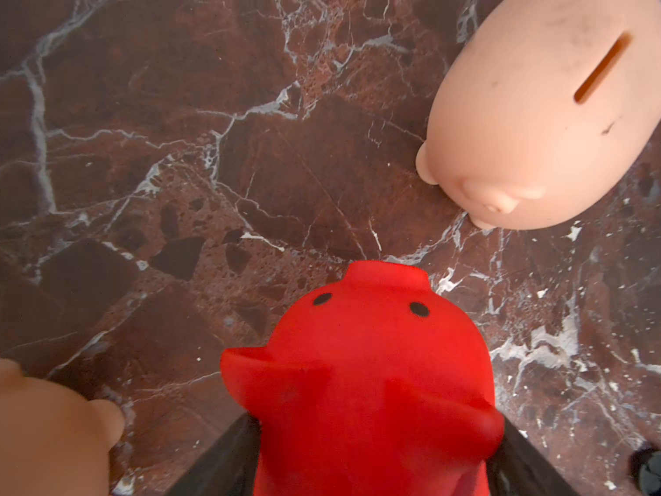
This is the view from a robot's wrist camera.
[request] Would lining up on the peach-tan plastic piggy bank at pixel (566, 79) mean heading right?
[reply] yes
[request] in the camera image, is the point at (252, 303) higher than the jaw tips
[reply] yes
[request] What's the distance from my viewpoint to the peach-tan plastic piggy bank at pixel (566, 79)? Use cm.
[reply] 10.8 centimetres
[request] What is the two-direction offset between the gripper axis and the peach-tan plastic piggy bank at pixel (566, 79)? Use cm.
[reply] right 7.2 centimetres, then up 9.5 centimetres
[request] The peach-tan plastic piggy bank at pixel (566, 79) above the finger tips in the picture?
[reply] yes
